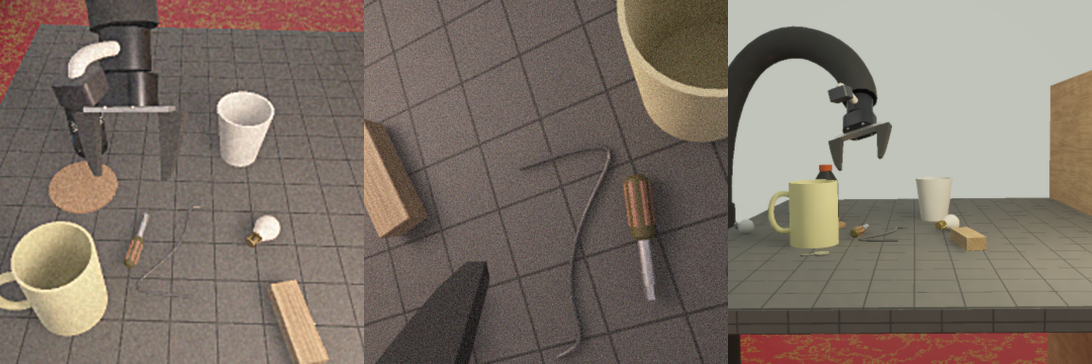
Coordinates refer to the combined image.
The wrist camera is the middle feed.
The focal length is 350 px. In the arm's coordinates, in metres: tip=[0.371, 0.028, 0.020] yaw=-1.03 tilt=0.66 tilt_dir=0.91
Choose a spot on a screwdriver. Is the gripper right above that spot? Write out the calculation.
Screwdriver: pixel (642, 228)
Going straight down, the gripper lands at: (640, 233)
Gap right in the image ≈ 0.001 m
Gap up in the image ≈ 0.003 m
Image right, in the arm's axes = (cos(yaw), sin(yaw)) = (cos(-1.03), sin(-1.03)) = (0.515, -0.857)
Image up, in the arm's axes = (-sin(yaw), cos(yaw)) = (0.857, 0.515)
Move = gap right × image right + gap up × image up = 0.001 × (0.515, -0.857) + 0.003 × (0.857, 0.515) = (0.003, 0.001) m
Goal = tip + move = (0.371, 0.028) + (0.003, 0.001) = (0.374, 0.029) m
Distance to move = √(0.003² + 0.001²) = 0.003 m
Lined up (within 0.02 m)? 0.003 < 0.02, so yes
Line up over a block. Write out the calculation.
Block: pixel (381, 179)
Going straight down, the gripper lands at: (640, 233)
Gap right in the image ≈ -0.209 m
Gap up in the image ≈ 0.044 m
Image right, in the arm's axes = (cos(yaw), sin(yaw)) = (cos(-1.03), sin(-1.03)) = (0.515, -0.857)
Image up, in the arm's axes = (-sin(yaw), cos(yaw)) = (0.857, 0.515)
Move = gap right × image right + gap up × image up = -0.209 × (0.515, -0.857) + 0.044 × (0.857, 0.515) = (-0.070, 0.202) m
Goal = tip + move = (0.371, 0.028) + (-0.070, 0.202) = (0.301, 0.230) m
Distance to move = √((-0.070)² + 0.202²) = 0.214 m
Already lined up (within 0.02 m)? 0.214 ≥ 0.02, so no
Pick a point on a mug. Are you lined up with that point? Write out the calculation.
Mug: pixel (719, 57)
Going straight down, the gripper lands at: (640, 233)
Gap right in the image ≈ 0.056 m
Gap up in the image ≈ 0.118 m
Image right, in the arm's axes = (cos(yaw), sin(yaw)) = (cos(-1.03), sin(-1.03)) = (0.515, -0.857)
Image up, in the arm's axes = (-sin(yaw), cos(yaw)) = (0.857, 0.515)
Move = gap right × image right + gap up × image up = 0.056 × (0.515, -0.857) + 0.118 × (0.857, 0.515) = (0.130, 0.013) m
Goal = tip + move = (0.371, 0.028) + (0.130, 0.013) = (0.501, 0.041) m
Distance to move = √(0.130² + 0.013²) = 0.131 m
Lined up (within 0.02 m)? 0.131 ≥ 0.02, so no
